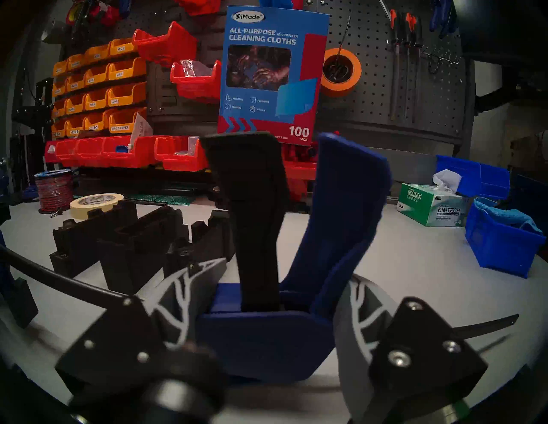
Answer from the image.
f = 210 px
Query: Which one is farther, camera-wise: the black lever at (252, 207) or the point at (111, 63)?
Result: point at (111, 63)
Query: Tell me if the point at (330, 23) is farther away than the point at (425, 283).
Result: yes
Query: Has the point at (133, 177) got more than 2 meters of space between it and the camera?
Result: no
Query: Give me the depth of the point at (368, 188). Answer in metres.
Result: 0.081
Query: Are the camera and the point at (322, 313) separated by more than 0.05 meters?
Result: yes
Query: How far back from the lens is the point at (443, 286)? Answer in metres.
Result: 0.231
Query: Kindly provide the distance between the black lever at (252, 207) and the point at (443, 286). Answer in metres.
Result: 0.289
